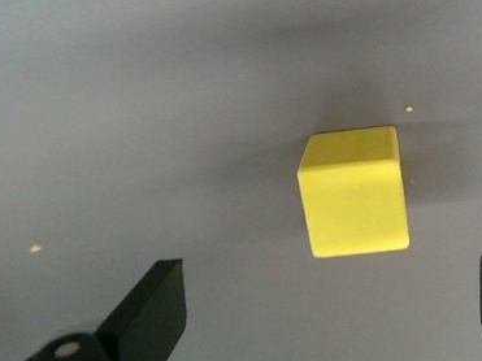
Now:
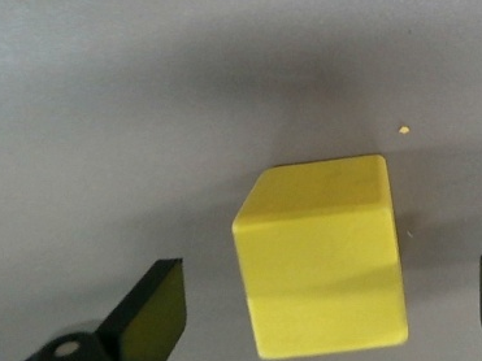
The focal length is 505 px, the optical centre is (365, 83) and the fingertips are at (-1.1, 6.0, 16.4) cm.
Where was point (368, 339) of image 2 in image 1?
[385, 245]
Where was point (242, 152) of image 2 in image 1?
[291, 118]
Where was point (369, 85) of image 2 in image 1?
[382, 68]
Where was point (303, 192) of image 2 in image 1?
[340, 151]
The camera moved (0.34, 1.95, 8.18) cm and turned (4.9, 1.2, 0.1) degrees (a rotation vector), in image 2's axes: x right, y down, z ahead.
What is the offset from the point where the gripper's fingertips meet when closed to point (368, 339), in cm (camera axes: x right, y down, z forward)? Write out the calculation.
Match in image 1: (385, 245)
Lens distortion: small
Without the rotation = (385, 245) rotated by (-4.9, -1.2, -0.1) degrees = (375, 294)
Disparity in y = 294 - 339 = -45 px
Pixels from centre = 294 - 83 = 211 px
Depth = (focal length * move down - pixels from centre * move ahead) / disparity = (505 * 1.95 - 211 * 8.18) / (-45) = (984.75 - 1725.98) / (-45) = -741.23 / (-45) = 16.5 cm
Right of the camera = (x - centre x) * depth / focal length = (368 - 365) * 16.5 / 505 = 0.1 cm
Down from the camera = (y - centre y) * depth / focal length = (339 - 83) * 16.5 / 505 = 8.4 cm
From the fingertips = (right, down, depth) - fingertips = (0.1, 8.4, 16.5) - (-1.1, 6.0, 16.4) = (1.2, 2.4, 0.1) cm
If I closed now, would that point be between the fingertips? no
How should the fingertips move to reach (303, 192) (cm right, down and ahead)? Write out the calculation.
Match in image 1: (340, 151)
Lens distortion: small
Without the rotation = (340, 151) rotated by (-4.9, -1.2, -0.1) degrees = (329, 196)
Disparity in x = 329 - 303 = 26 px
Pixels from centre = 329 - 365 = -36 px
Depth = (focal length * move right - pixels from centre * move ahead) / disparity = (505 * 0.34 - (-36) * 8.18) / 26 = (171.7 - (-294.48)) / 26 = 466.18 / 26 = 17.9 cm
Right of the camera = (x - centre x) * depth / focal length = (303 - 365) * 17.9 / 505 = -2.2 cm
Down from the camera = (y - centre y) * depth / focal length = (192 - 83) * 17.9 / 505 = 3.9 cm
From the fingertips = (right, down, depth) - fingertips = (-2.2, 3.9, 17.9) - (-1.1, 6.0, 16.4) = (-1.1, -2.1, 1.5) cm
If I closed now, would that point be between the fingertips? no
